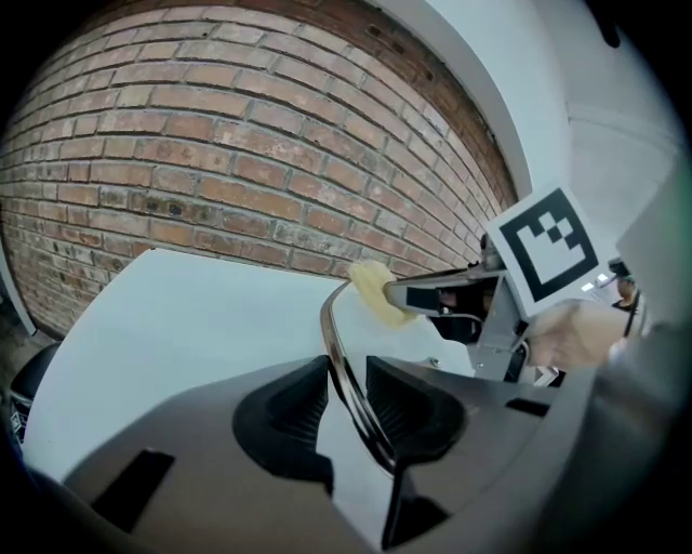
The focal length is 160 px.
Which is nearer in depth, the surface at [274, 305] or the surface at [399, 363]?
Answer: surface at [399, 363]
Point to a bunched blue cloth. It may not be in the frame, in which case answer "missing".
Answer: missing
